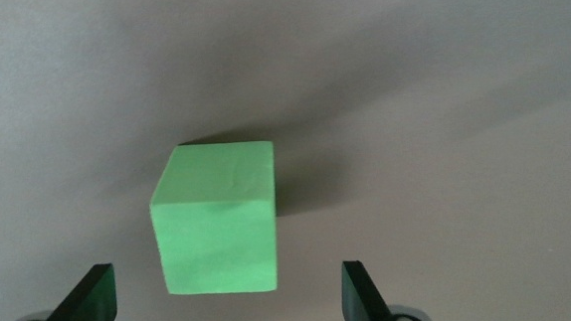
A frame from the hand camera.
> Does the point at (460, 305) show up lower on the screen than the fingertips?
Yes.
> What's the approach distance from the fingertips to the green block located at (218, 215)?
Around 1.9 cm to go.
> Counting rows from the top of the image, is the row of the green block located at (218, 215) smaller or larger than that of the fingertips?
The row number is smaller for the green block located at (218, 215).
